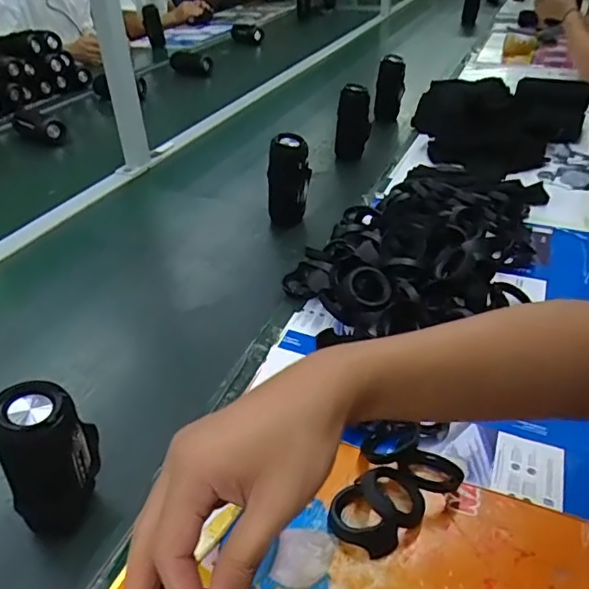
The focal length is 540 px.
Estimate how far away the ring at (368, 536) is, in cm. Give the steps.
Edges: (333, 498), (390, 553)
Physical size ≈ 7.0 cm
Size in the image = √((390 - 333)² + (553 - 498)²) = 79 px
Depth = focal length × physical size / size in the image = 540 × 7.0 / 79 = 47.8 cm
